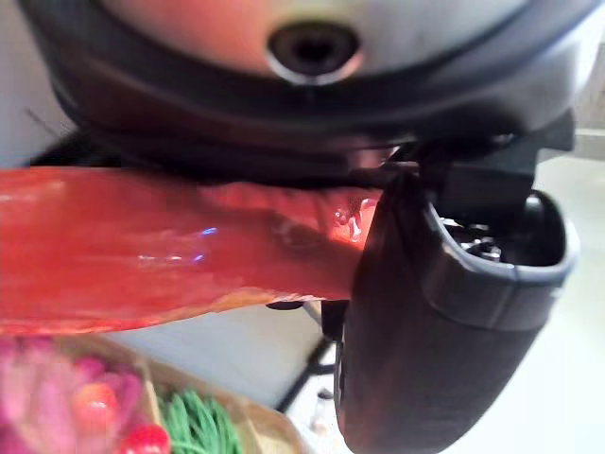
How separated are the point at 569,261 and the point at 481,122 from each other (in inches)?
1.09

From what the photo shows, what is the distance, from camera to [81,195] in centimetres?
6.3

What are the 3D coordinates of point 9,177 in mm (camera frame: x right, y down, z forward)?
(-69, -15, 62)

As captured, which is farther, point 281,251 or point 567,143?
point 281,251

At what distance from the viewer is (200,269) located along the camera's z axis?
7.0cm

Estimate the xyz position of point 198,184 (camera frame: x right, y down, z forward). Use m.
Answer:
(-0.029, -0.014, 0.070)

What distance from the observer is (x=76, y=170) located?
0.064m

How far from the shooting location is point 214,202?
70 millimetres

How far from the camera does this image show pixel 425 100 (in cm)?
4.7

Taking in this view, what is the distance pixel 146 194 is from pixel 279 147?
3.6 centimetres

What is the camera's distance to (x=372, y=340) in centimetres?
6.4

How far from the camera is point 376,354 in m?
0.064

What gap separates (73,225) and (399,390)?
80 millimetres

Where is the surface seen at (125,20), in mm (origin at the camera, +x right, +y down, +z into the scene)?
(-29, -34, 42)

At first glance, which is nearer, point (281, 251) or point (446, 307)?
point (446, 307)

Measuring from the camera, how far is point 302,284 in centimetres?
7.6

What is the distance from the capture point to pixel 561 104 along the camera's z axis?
0.048m

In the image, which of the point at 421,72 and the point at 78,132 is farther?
the point at 78,132

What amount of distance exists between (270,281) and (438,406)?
1.87 inches

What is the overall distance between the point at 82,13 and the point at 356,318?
75mm

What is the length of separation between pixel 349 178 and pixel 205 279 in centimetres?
4.5
